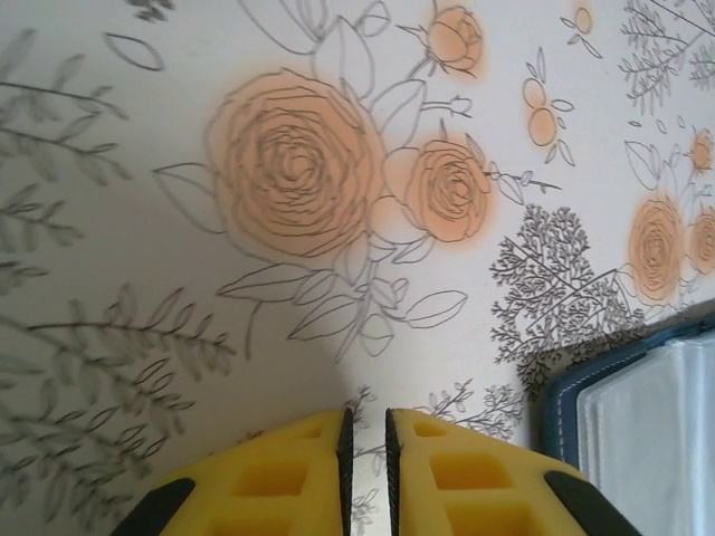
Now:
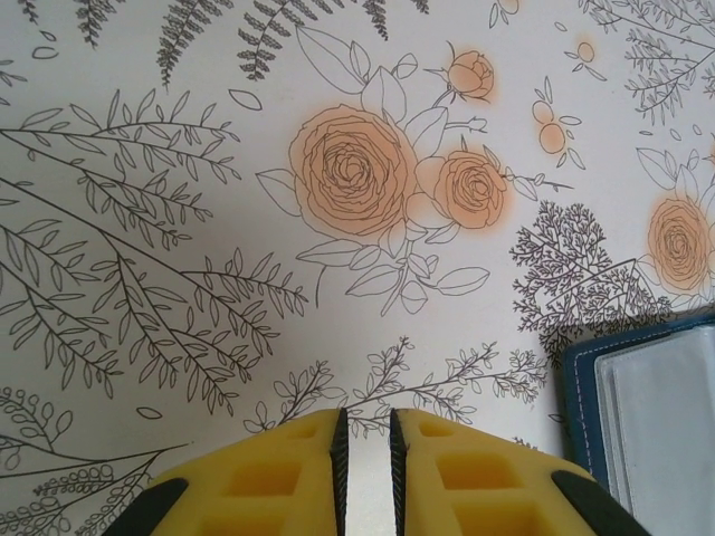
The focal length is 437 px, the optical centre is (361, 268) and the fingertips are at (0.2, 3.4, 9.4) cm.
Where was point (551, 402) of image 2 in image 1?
[526, 441]
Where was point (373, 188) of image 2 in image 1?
[327, 190]
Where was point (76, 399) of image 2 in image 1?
out of view
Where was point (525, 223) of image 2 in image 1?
[509, 233]
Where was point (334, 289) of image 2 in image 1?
[272, 334]
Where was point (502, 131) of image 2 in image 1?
[488, 115]
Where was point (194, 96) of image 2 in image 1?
[45, 41]
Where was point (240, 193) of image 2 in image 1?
[128, 201]
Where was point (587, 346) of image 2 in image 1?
[569, 379]
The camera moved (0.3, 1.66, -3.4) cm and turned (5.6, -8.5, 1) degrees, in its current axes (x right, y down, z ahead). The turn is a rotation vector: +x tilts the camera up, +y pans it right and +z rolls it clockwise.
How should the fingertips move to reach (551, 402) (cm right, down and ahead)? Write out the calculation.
Same point in image 1: (526, 441)
Lens distortion: small
Without the rotation = (526, 441) rotated by (-5.6, 8.5, -1) degrees = (619, 504)
Parallax in y = 504 - 402 = 102 px
Pixels from centre = 504 - 268 = 236 px
Depth = (focal length × move down - pixels from centre × move ahead) / parallax = (437 × 1.66 - 236 × (-3.4)) / 102 = (725.42 - (-802.4)) / 102 = 1527.82 / 102 = 15.0 cm
Right of the camera = (x - centre x) × depth / focal length = (551 - 361) × 15.0 / 437 = 6.5 cm
Down from the camera = (y - centre y) × depth / focal length = (402 - 268) × 15.0 / 437 = 4.6 cm
Offset = (right, down, depth) - fingertips = (6.5, 4.6, 15.0) - (0.2, 3.4, 9.4) = (6.3, 1.2, 5.6) cm
Would the fingertips close on that exact spot? no
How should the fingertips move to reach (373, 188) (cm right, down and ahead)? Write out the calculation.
Same point in image 1: (327, 190)
Lens distortion: small
Without the rotation = (327, 190) rotated by (-5.6, 8.5, -1) degrees = (391, 234)
Parallax in y = 234 - 188 = 46 px
Pixels from centre = 234 - 268 = -34 px
Depth = (focal length × move down - pixels from centre × move ahead) / parallax = (437 × 1.66 - (-34) × (-3.4)) / 46 = (725.42 - 115.6) / 46 = 609.82 / 46 = 13.3 cm
Right of the camera = (x - centre x) × depth / focal length = (373 - 361) × 13.3 / 437 = 0.4 cm
Down from the camera = (y - centre y) × depth / focal length = (188 - 268) × 13.3 / 437 = -2.4 cm
Offset = (right, down, depth) - fingertips = (0.4, -2.4, 13.3) - (0.2, 3.4, 9.4) = (0.2, -5.8, 3.9) cm
Would the fingertips close on that exact spot? no
